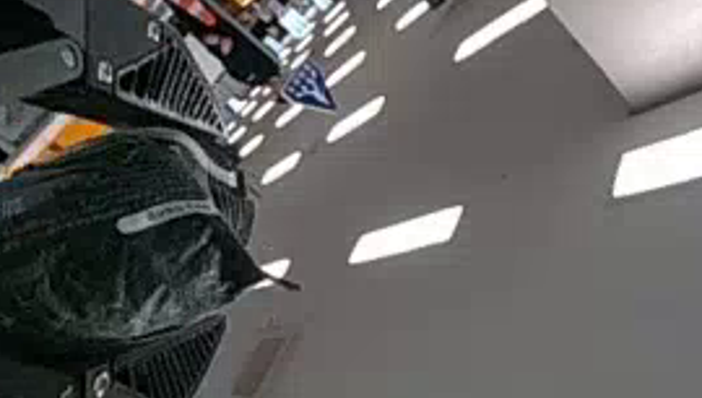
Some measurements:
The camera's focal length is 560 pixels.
| viewer distance to pixel [406, 352] | 3.02 m. |
| range pixel [513, 264] to pixel [505, 357] | 0.56 m. |
| pixel [617, 245] depth estimate | 2.25 m. |
| pixel [513, 264] depth estimate | 2.76 m. |
| point-to-point distance pixel [617, 245]–pixel [508, 336] | 0.62 m. |
